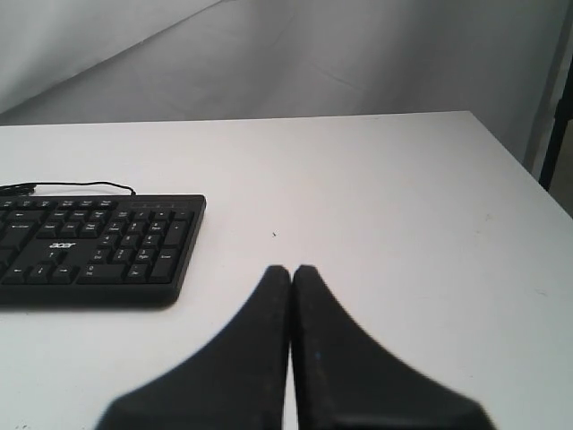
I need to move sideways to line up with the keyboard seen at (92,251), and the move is 0.169 m to the left.
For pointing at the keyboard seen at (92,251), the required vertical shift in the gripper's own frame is down.
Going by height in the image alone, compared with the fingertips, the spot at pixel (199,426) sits lower.
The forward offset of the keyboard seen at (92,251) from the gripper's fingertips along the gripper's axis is 0.251 m.
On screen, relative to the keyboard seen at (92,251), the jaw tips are lower.
